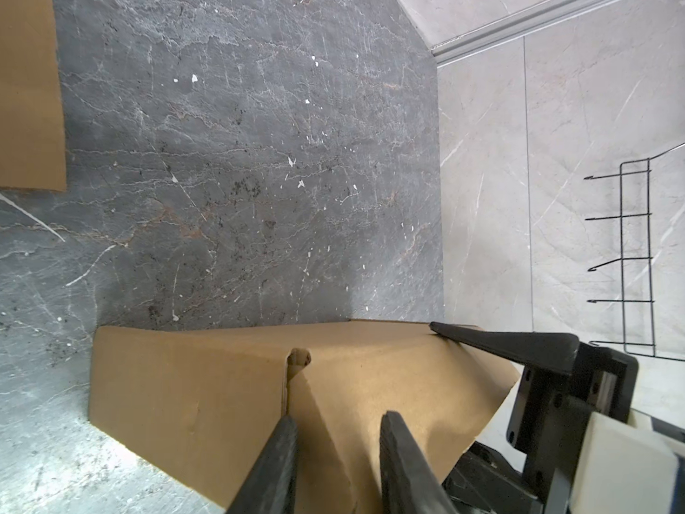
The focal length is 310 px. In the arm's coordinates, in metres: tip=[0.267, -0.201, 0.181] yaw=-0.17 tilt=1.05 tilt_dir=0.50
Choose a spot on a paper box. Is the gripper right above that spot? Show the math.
Paper box: at (191, 395)
Where the gripper would land: (335, 436)
Offset right in the picture ≈ -0.008 m
Offset up in the picture ≈ 0.002 m
Picture right, in the arm's axes = (cos(yaw), sin(yaw)) = (cos(-0.17), sin(-0.17)) = (0.986, -0.169)
Picture up, in the arm's axes = (-sin(yaw), cos(yaw)) = (0.169, 0.986)
Move = offset right × picture right + offset up × picture up = -0.008 × (0.986, -0.169) + 0.002 × (0.169, 0.986) = (-0.008, 0.003) m
Goal = tip + move = (0.267, -0.201) + (-0.008, 0.003) = (0.259, -0.198) m
Distance to move = √((-0.008)² + 0.003²) = 0.009 m
Lined up (within 0.02 m)? 0.009 < 0.02, so yes
